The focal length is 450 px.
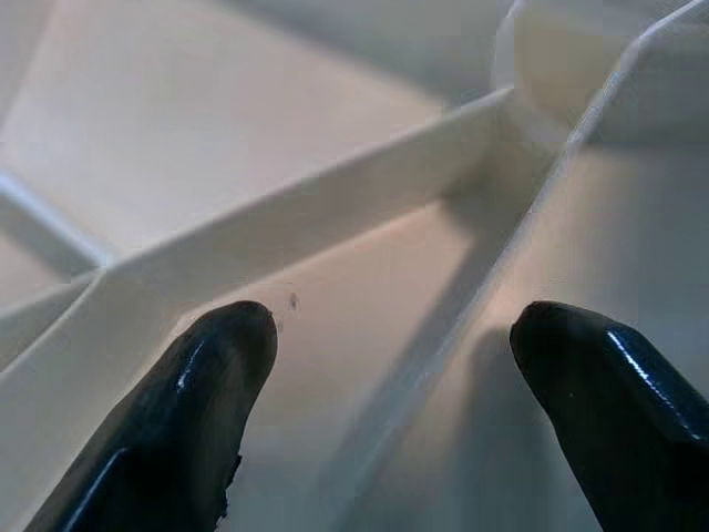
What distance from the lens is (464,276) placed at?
0.381 ft

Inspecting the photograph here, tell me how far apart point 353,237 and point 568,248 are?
0.182ft

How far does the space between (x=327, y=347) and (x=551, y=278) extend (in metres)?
0.06

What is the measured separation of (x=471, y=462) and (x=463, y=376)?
0.068 feet

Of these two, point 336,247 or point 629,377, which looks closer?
point 629,377

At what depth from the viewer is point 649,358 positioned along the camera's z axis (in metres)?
0.07

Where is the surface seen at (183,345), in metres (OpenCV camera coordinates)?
(-0.028, 0.013, 0.073)

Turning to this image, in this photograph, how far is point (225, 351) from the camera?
7.7 centimetres

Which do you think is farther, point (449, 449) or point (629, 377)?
point (449, 449)

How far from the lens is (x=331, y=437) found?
0.11 meters

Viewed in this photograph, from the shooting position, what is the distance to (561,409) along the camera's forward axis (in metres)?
0.09

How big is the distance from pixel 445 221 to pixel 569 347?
52 mm

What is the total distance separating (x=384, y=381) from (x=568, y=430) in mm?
41

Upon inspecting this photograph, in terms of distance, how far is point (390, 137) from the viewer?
0.445ft

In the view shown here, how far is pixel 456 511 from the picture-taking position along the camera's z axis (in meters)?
0.10

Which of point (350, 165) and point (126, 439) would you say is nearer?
point (126, 439)

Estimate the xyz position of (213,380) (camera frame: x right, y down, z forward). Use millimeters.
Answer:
(-24, 19, 73)

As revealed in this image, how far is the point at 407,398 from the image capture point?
0.348 ft

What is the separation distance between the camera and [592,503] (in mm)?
76

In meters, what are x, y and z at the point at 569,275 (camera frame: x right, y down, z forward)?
(0.052, 0.003, 0.112)

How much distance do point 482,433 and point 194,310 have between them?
77 millimetres
